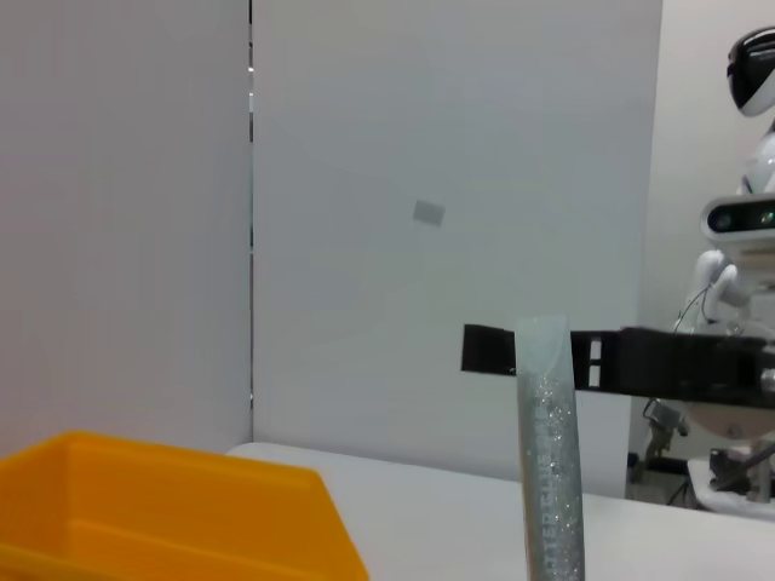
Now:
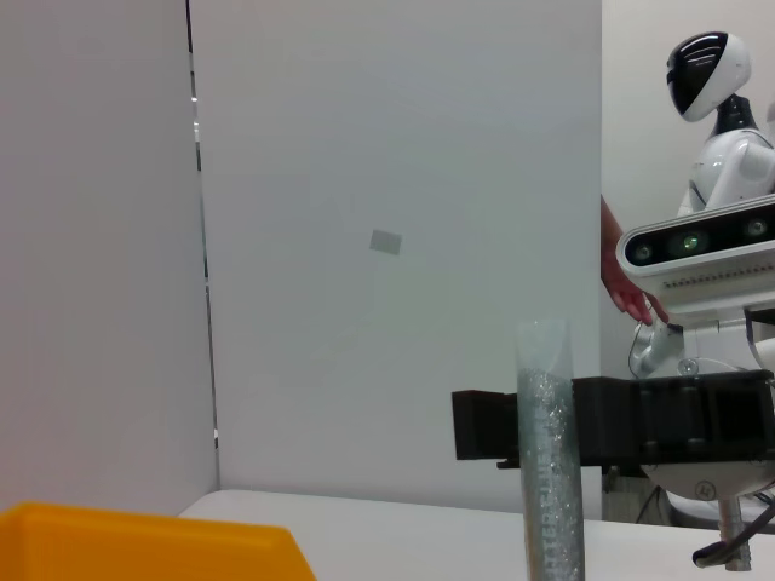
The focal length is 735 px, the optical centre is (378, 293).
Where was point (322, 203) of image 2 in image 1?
[369, 170]
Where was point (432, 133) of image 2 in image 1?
[483, 106]
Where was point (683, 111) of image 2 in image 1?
[741, 106]
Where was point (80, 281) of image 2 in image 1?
[133, 229]
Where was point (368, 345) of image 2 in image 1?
[404, 313]
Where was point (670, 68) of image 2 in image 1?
[731, 61]
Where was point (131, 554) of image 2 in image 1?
[168, 486]
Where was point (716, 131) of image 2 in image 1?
[771, 129]
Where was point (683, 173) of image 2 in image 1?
[736, 171]
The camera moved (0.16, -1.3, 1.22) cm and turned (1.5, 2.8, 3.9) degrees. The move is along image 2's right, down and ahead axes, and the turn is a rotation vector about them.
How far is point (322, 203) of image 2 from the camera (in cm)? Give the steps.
Same point in image 1: (369, 170)
Lens distortion: small
Without the rotation = (369, 170) rotated by (-1.5, -2.8, -3.9) degrees = (325, 192)
Parallax in y = 192 - 203 = -11 px
Pixels from centre = 192 - 293 = -101 px
Depth = (focal length * move down - pixels from centre * move ahead) / parallax = (735 * (-1.3) - (-101) * 1.22) / (-11) = (-955.5 - (-123.22)) / (-11) = -832.28 / (-11) = 75.7 cm
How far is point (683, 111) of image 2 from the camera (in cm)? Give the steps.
Same point in image 1: (741, 106)
Lens distortion: small
Without the rotation = (741, 106) rotated by (-1.5, -2.8, -3.9) degrees = (683, 108)
Parallax in y = 108 - 111 = -3 px, too small to triangulate
Estimated depth ~ 187.9 cm
